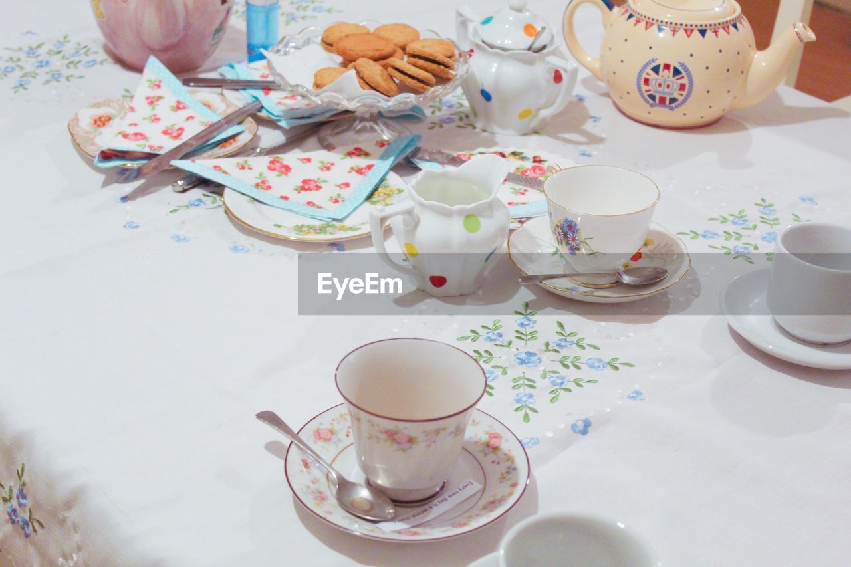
- Tell me how far into the scene the gold-rimmed saucer near 116,109 sits, measured from the camera. Give it in cm. Reply in plain English.
- Measured from the camera, the gold-rimmed saucer near 116,109 is 120.8 cm away.
- Compute the depth of the blue-edged napkin near 308,176 in camera coordinates. Give it in cm. Reply in plain English.
- The depth of the blue-edged napkin near 308,176 is 110.9 cm.
- Judging from the image, how far is the butter knife near 188,145 from the floral patterned plate near 473,463 in cm? Reply in plain English.
- The segment joining the butter knife near 188,145 and the floral patterned plate near 473,463 has a length of 45.3 cm.
- Which is closer to where the photo was taken from, the butter knife near 188,145 or the floral patterned plate near 473,463? Reply in plain English.
- Comparing how far the butter knife near 188,145 and the floral patterned plate near 473,463 are from the camera, the nearer is the floral patterned plate.
- Estimate the distance between the camera and point 140,217. Give it in cm. Reply in plain English.
- The camera is separated from point 140,217 by 106.5 cm.
